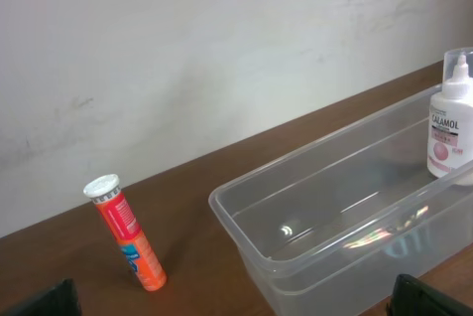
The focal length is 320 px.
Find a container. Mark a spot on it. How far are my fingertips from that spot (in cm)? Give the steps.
Where the fingertips would meet: pixel (234, 293), depth: about 9.5 cm
Container: pixel (341, 218), depth: about 36.9 cm
Ahead = object depth - fingertip depth = 36.9 - 9.5 = 27.4 cm
Right of the fingertips: about 12.0 cm
Down from the fingertips: about 1.0 cm
Straight-line distance = sqrt(ahead^2 + right^2 + down^2) = sqrt(27.4^2 + 12.0^2 + 1.0^2) = 29.9 cm
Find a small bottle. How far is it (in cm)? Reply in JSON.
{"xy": [460, 107], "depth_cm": 32.4}
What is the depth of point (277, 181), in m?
0.31
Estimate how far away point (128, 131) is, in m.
0.58
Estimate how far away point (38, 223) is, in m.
0.58
